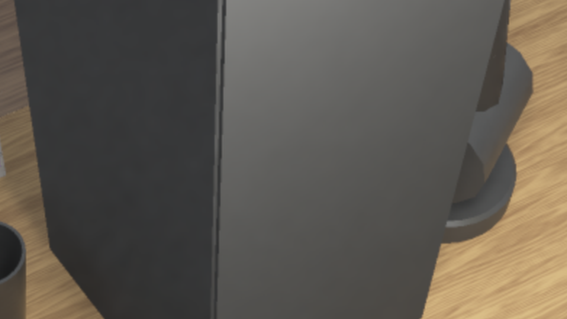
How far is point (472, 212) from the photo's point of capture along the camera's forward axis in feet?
4.293

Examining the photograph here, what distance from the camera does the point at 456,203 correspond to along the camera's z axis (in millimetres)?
1314

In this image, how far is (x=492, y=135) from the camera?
1234 mm

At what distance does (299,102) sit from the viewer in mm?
871

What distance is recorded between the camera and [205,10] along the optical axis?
30.25 inches
